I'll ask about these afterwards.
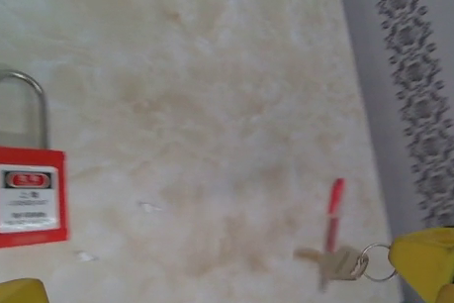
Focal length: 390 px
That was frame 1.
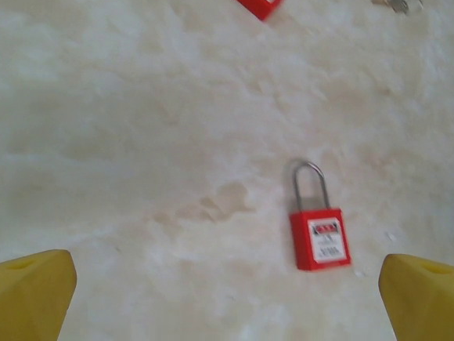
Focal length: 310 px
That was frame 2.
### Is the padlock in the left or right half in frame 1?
left

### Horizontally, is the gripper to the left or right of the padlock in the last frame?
left

